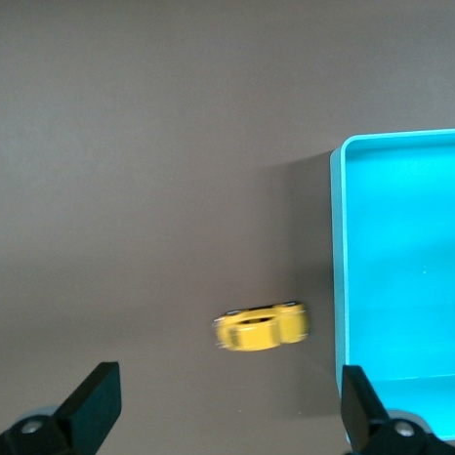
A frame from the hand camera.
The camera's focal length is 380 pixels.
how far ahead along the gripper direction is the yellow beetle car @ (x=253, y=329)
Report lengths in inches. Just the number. 10.7
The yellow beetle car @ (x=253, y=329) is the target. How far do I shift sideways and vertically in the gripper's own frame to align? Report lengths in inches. right: 0.3, down: 3.2
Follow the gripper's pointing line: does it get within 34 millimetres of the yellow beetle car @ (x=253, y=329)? No
